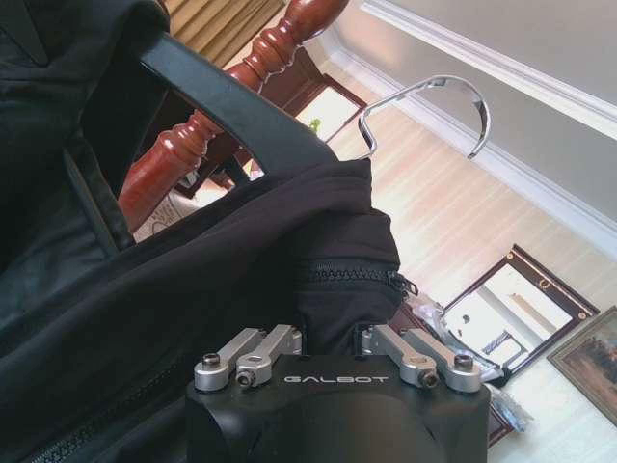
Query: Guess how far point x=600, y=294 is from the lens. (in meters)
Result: 2.838 meters.
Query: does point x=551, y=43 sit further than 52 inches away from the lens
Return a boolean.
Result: True
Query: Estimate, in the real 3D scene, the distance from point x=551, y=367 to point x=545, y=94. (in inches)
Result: 77.9 inches.
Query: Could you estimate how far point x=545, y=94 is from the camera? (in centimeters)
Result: 255.5 centimeters.
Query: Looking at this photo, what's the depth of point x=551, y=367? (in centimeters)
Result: 279.8 centimeters.
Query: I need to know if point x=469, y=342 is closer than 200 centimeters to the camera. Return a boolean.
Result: False
